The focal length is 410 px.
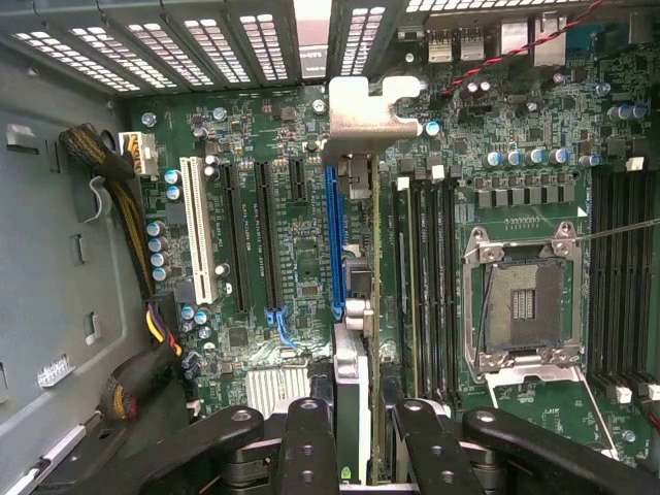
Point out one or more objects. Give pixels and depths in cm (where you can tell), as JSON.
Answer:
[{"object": "CPU socket", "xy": [520, 300], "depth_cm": 25.6}, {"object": "gpu", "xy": [355, 339]}]

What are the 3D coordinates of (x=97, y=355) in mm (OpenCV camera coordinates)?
(-114, 51, 198)

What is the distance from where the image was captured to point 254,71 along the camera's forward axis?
0.206 meters

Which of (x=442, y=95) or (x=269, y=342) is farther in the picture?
(x=269, y=342)

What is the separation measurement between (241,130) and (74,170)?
0.298 feet

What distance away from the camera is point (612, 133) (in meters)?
0.245

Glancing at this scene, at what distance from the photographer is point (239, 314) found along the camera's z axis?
0.253 m

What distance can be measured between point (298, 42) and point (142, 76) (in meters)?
0.084

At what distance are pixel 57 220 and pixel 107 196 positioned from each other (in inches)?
1.22

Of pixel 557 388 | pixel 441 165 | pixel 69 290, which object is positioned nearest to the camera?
pixel 69 290

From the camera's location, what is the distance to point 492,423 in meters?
0.099

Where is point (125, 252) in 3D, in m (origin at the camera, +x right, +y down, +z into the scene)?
(-0.117, 0.000, 0.232)

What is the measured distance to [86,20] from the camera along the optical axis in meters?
0.135

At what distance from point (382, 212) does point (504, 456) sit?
168 millimetres

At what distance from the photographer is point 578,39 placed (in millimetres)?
231

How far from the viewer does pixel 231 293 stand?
9.95 inches

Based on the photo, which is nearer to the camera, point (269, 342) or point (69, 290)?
point (69, 290)

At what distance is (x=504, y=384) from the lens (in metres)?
0.251
